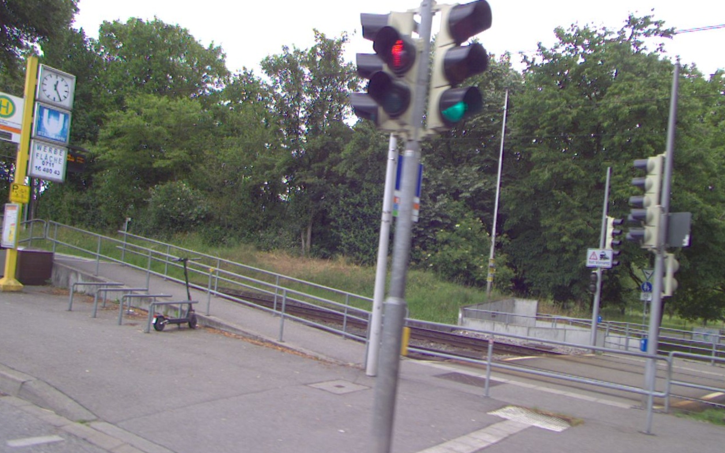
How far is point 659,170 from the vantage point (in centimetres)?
867

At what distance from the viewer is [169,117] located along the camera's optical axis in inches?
1361

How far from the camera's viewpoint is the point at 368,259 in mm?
23956

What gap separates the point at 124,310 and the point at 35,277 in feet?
12.3

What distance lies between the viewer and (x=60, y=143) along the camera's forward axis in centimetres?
1293

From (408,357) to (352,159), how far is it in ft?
68.6

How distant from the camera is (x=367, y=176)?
79.5 ft

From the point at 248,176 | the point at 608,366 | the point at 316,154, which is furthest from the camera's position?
the point at 248,176

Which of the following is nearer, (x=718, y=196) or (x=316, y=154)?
(x=718, y=196)

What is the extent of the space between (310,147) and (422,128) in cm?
2141

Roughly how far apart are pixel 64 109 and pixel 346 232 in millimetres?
13679

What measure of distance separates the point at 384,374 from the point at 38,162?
29.4 ft

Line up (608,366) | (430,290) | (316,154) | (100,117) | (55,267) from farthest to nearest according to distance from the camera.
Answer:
(100,117) > (316,154) > (430,290) > (55,267) > (608,366)

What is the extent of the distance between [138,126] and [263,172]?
929 cm

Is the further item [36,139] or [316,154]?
[316,154]

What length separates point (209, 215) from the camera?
31.6m

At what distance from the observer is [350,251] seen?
25050 millimetres

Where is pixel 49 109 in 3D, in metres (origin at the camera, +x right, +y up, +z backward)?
(-6.70, 2.38, -12.78)

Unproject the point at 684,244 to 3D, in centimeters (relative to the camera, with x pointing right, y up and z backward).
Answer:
(481, -26, -829)

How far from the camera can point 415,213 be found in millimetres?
4023

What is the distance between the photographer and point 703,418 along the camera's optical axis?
7918mm

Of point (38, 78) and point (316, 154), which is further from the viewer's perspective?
point (316, 154)

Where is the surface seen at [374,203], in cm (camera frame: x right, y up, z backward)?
(53, 92, -2426)
